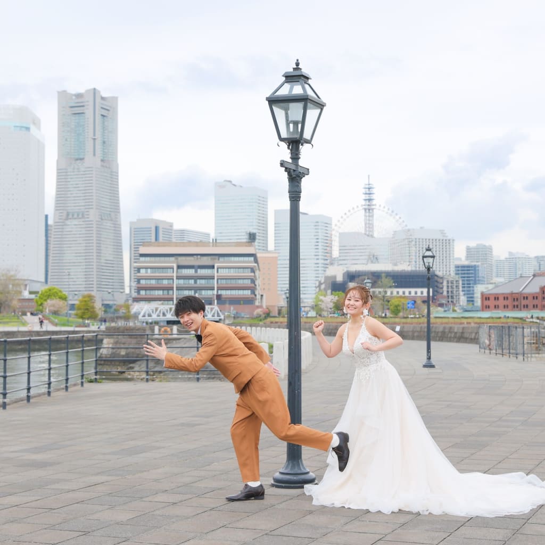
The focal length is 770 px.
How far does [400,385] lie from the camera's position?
6.62 m

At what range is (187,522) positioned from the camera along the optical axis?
225 inches

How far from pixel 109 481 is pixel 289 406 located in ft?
6.31

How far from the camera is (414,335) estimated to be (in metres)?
55.2

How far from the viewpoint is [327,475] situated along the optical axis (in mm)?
6543

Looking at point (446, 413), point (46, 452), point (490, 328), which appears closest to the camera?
point (46, 452)

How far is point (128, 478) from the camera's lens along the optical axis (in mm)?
7574

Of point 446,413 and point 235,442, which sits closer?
point 235,442

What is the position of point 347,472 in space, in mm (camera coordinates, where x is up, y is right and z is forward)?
(-1653, 621, 6340)

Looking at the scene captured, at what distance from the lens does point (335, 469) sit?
651 centimetres

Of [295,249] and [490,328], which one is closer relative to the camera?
[295,249]

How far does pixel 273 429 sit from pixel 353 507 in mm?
873

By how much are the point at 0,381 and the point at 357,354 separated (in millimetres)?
25536

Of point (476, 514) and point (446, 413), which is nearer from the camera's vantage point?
point (476, 514)

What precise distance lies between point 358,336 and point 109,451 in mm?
4094

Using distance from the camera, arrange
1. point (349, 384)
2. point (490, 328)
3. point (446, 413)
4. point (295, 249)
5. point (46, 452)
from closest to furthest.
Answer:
point (295, 249) → point (46, 452) → point (446, 413) → point (349, 384) → point (490, 328)

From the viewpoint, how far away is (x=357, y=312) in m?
6.71

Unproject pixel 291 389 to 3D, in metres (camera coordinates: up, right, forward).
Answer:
(-1.08, 0.17, 7.07)

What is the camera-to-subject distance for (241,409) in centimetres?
647

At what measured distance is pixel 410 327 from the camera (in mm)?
56594

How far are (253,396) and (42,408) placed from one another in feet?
29.0

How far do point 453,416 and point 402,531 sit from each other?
717cm

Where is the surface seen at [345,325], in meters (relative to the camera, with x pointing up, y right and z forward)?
(-0.49, 0.67, 7.05)
